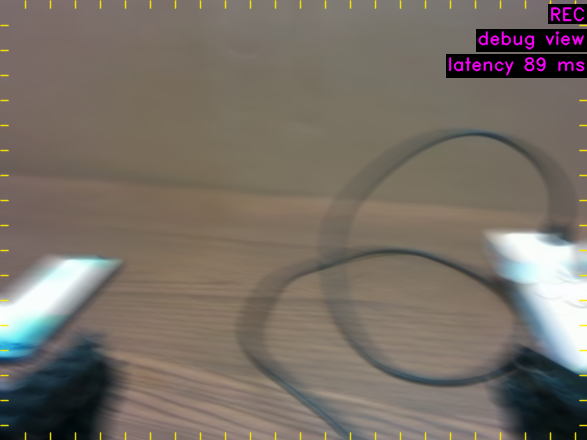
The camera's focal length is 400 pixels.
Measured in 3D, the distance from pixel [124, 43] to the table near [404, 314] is 585mm.
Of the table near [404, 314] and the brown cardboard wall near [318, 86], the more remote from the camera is the brown cardboard wall.
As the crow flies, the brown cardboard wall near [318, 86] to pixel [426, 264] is 297mm.
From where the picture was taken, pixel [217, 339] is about 365mm away.
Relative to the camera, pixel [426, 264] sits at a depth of 454mm.
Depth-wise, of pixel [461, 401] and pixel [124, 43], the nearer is pixel [461, 401].
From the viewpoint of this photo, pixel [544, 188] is 542mm away.
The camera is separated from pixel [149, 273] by 474mm.
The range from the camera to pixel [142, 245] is 535mm.
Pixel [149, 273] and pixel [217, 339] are 154mm apart.
